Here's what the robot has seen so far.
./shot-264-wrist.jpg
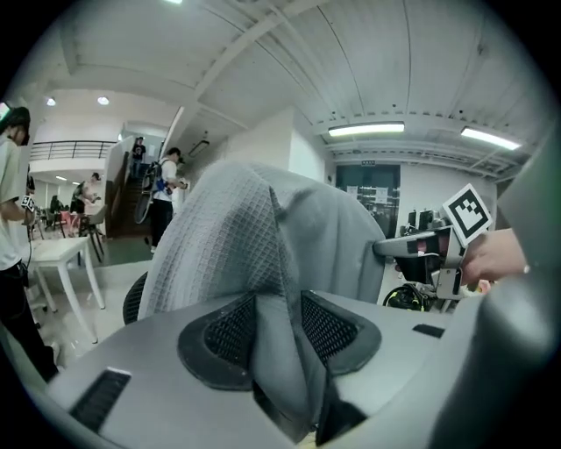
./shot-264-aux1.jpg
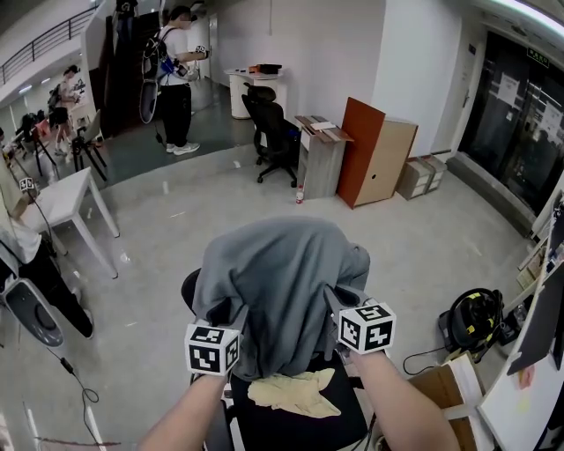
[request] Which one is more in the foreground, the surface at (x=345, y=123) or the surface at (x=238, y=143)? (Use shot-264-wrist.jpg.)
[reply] surface at (x=345, y=123)
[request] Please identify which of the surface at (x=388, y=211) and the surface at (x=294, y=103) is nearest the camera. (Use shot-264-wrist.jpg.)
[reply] surface at (x=294, y=103)
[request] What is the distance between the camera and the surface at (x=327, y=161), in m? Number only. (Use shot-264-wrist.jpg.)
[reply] 3.17
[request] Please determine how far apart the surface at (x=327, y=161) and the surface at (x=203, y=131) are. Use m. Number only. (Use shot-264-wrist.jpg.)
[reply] 3.23
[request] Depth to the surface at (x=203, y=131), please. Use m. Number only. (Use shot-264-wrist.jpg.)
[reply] 2.58
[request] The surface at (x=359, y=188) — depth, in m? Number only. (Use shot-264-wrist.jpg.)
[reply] 3.49
